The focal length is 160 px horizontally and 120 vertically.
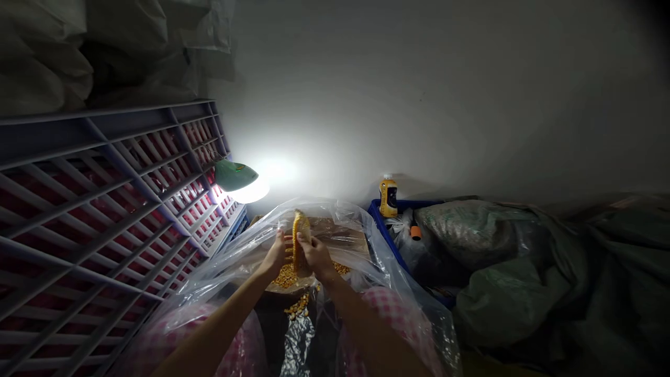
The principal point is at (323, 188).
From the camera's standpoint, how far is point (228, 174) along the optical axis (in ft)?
1.24

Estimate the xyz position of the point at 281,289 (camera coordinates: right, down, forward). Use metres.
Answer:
(-0.117, 0.373, 0.455)

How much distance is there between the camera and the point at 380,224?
598 millimetres

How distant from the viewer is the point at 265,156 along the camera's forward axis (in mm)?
642

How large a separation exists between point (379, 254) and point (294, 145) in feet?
2.01

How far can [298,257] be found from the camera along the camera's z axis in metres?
0.34

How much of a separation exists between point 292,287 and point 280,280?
22.0 cm

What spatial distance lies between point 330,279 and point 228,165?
37.2 centimetres

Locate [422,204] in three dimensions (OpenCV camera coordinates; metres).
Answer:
(0.448, 0.099, 0.743)

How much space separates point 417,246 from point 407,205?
271 mm

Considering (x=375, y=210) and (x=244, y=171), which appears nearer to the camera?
(x=244, y=171)

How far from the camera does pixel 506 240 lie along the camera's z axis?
43.8 cm

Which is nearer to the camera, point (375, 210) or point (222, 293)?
point (222, 293)

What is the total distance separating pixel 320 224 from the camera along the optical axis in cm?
71.1

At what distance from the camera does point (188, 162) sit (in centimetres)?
31.9

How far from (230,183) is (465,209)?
28.20 inches

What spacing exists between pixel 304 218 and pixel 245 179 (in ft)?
0.63

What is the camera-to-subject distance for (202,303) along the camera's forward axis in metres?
0.28

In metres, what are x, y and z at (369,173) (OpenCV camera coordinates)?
(0.251, -0.103, 0.898)

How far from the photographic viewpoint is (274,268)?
1.025 ft
